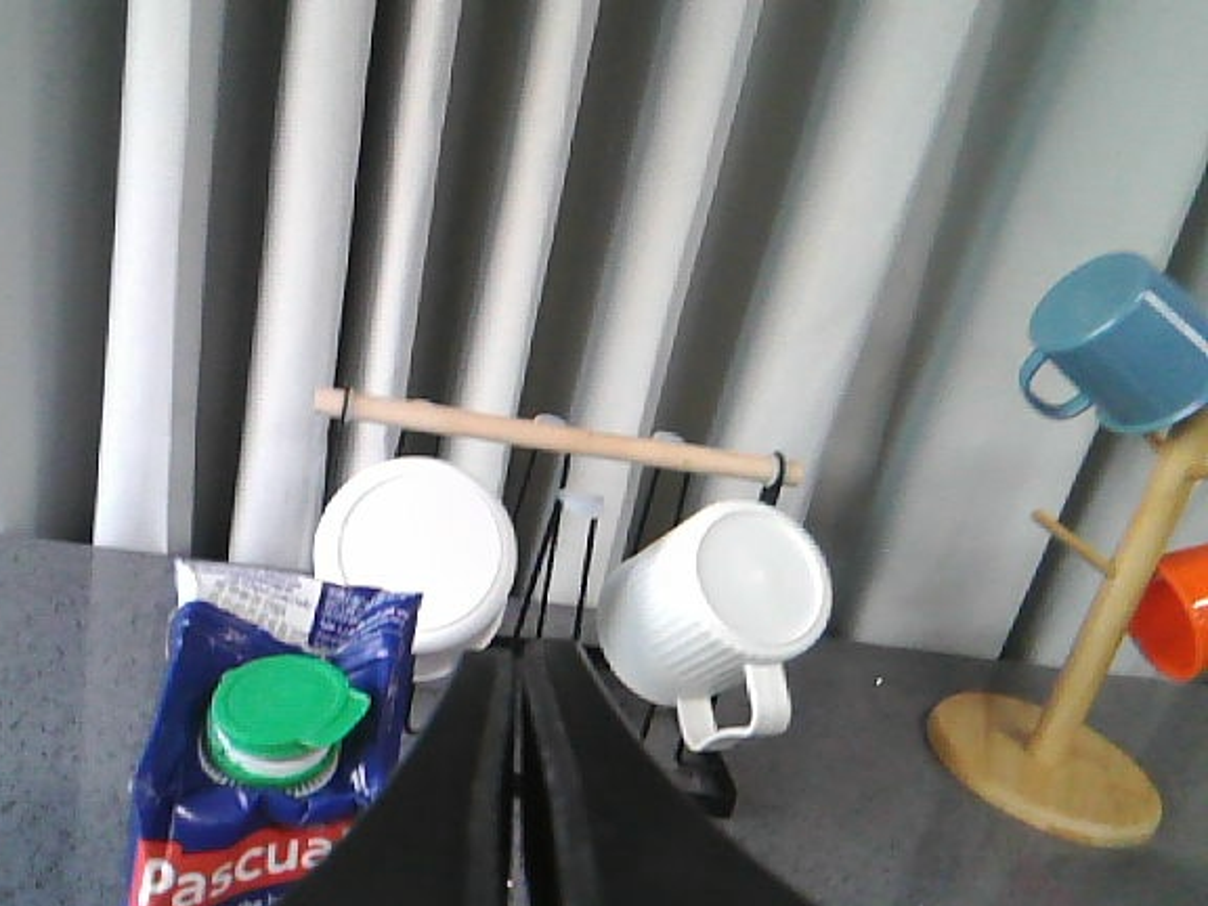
> To grasp the cup located at 707,613, what opening width is needed? A rough figure will do.
11 centimeters
